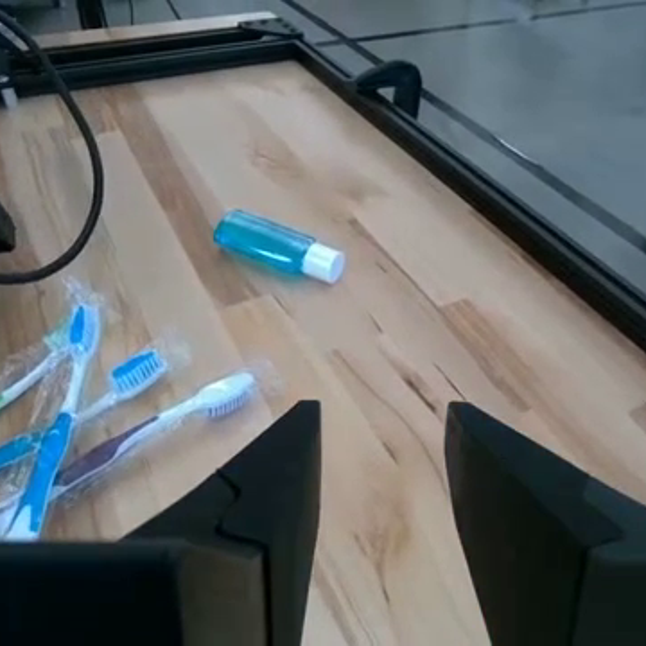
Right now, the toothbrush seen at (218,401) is twenty centimetres from the gripper tips.
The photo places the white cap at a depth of thirty-eight centimetres.
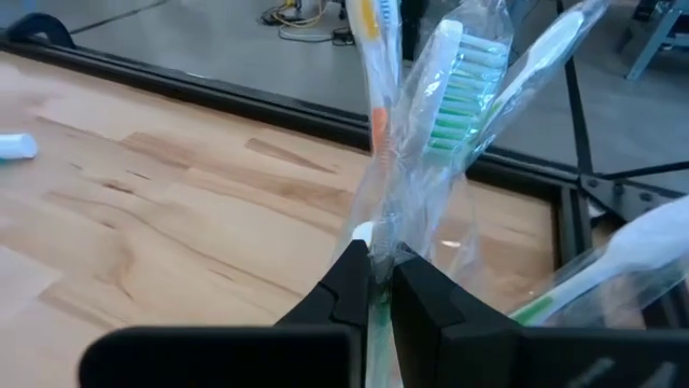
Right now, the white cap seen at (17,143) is thirty-eight centimetres from the gripper tips.
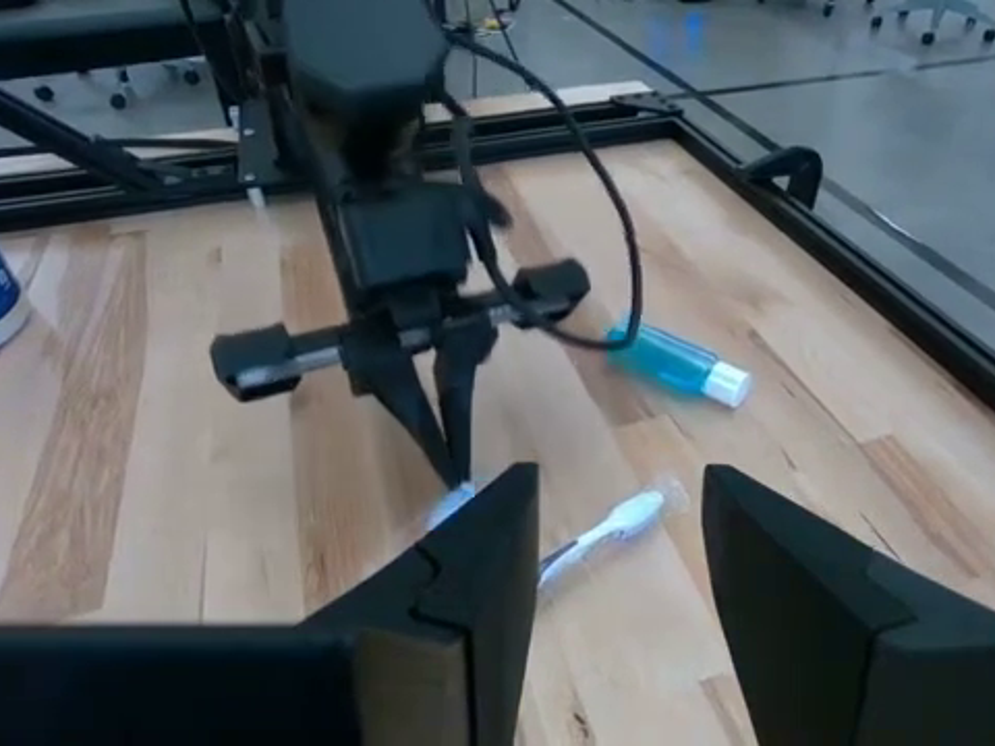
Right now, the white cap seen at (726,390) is thirty centimetres from the gripper tips.
